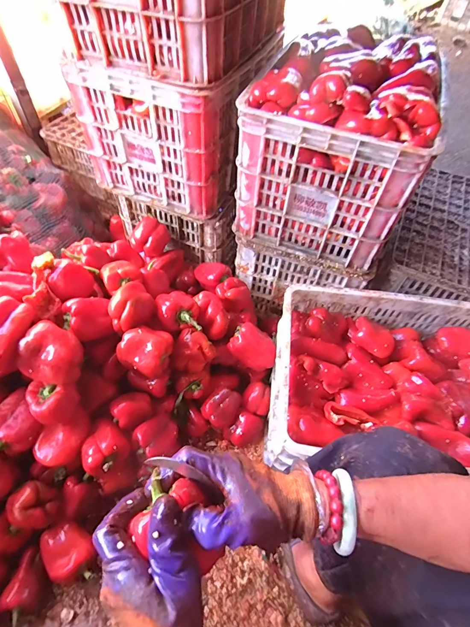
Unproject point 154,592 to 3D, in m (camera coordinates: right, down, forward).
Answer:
(-0.060, 0.209, 0.246)

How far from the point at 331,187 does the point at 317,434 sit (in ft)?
1.49

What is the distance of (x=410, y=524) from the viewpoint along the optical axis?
0.29 m

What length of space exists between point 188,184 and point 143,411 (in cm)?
51.7

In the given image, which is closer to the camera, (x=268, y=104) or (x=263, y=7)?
(x=268, y=104)

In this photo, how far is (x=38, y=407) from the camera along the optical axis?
57.3 centimetres

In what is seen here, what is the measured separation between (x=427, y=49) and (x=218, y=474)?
3.191ft

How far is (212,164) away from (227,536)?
0.69m

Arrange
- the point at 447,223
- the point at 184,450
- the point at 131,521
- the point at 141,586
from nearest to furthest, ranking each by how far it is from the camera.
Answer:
the point at 141,586
the point at 131,521
the point at 184,450
the point at 447,223

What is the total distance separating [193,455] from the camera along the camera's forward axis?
12.44 inches

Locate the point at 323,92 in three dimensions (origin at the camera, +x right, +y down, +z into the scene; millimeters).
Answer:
(145, -362, 537)

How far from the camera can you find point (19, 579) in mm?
579

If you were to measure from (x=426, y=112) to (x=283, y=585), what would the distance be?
0.89 meters

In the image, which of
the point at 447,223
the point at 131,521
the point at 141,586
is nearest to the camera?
the point at 141,586

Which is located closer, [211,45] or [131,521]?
[131,521]

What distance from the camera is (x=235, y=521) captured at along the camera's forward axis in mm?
270

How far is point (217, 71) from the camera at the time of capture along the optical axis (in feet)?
1.94

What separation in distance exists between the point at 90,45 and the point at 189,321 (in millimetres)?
553

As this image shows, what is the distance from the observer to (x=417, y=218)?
0.90 m

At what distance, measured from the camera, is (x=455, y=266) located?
2.619ft

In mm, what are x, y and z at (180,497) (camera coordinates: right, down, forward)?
(-47, 161, 287)

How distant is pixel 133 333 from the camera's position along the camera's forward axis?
25.79 inches

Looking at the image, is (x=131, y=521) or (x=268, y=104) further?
(x=268, y=104)
